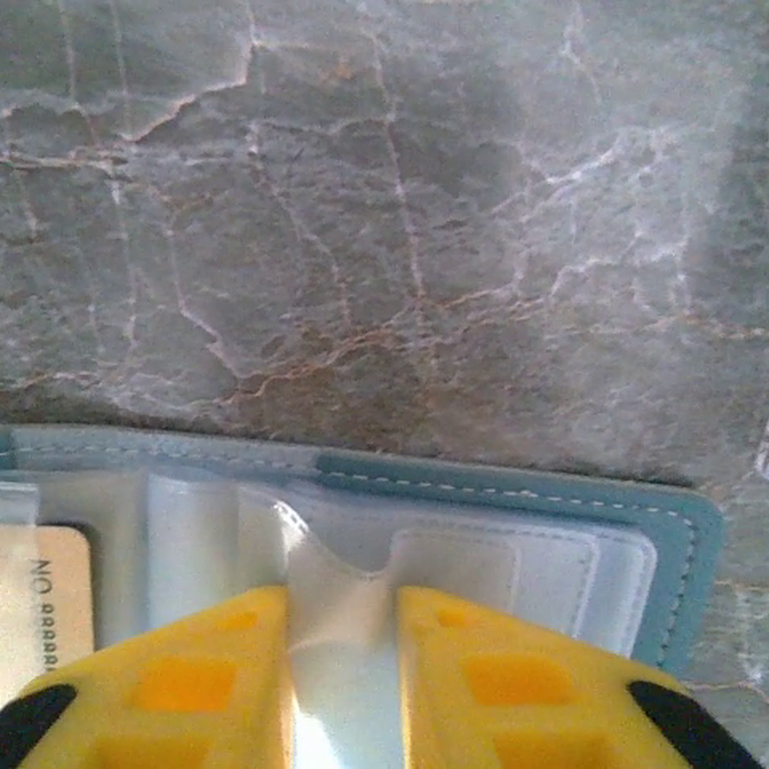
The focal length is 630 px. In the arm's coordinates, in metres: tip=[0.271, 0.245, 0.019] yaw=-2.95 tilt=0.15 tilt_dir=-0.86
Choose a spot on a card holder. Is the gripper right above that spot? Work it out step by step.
Card holder: at (502, 483)
Spot straight below the gripper: (350, 614)
Error right in the picture ≈ 0.021 m
Error up in the picture ≈ 0.020 m
Picture right, in the arm's axes = (cos(yaw), sin(yaw)) = (cos(-2.95), sin(-2.95)) = (-0.982, -0.190)
Picture up, in the arm's axes = (-sin(yaw), cos(yaw)) = (0.190, -0.982)
Move = error right * picture right + error up * picture up = 0.021 * (-0.982, -0.190) + 0.020 * (0.190, -0.982) = (-0.017, -0.024) m
Target = tip + move = (0.271, 0.245) + (-0.017, -0.024) = (0.254, 0.221) m
Distance to move = sqrt((-0.017)^2 + (-0.024)^2) = 0.029 m
Lined up (within 0.02 m)? 0.029 >= 0.02, so no
